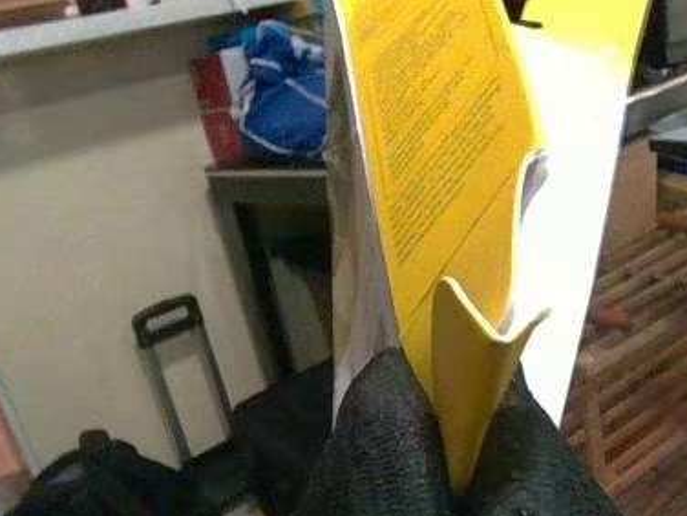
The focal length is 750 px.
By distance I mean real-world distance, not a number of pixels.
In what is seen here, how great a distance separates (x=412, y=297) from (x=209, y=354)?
146.7 centimetres

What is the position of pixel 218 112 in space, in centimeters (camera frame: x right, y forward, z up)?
(-24.3, 148.0, 28.2)

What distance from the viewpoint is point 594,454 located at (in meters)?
0.869

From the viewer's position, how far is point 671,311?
923 millimetres

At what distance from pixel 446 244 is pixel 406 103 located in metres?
0.032

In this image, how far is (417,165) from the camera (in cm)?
10.7

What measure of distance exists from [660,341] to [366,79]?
0.875 m

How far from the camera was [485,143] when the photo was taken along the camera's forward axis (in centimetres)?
9.9

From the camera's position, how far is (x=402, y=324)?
8.9 cm

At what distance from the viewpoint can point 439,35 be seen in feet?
0.394

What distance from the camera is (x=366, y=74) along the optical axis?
127 mm

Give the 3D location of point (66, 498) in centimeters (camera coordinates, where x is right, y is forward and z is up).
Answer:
(-44.3, 116.6, -38.5)

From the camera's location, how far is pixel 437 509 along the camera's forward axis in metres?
0.061

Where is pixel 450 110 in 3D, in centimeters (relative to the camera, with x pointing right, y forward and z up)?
(1.6, 10.8, 2.1)

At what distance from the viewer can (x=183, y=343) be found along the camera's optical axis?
4.962 feet

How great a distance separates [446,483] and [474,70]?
2.60 inches
